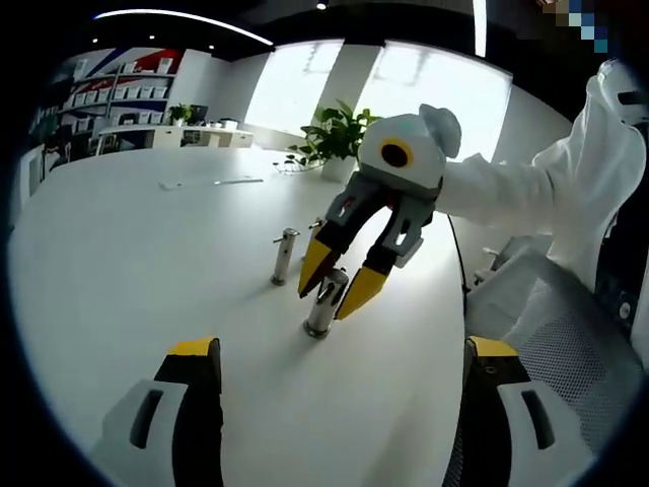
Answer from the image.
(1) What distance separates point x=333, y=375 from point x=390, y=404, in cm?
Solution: Close to 5.6 cm.
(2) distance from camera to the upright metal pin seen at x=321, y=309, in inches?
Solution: Maybe 6.7 in.
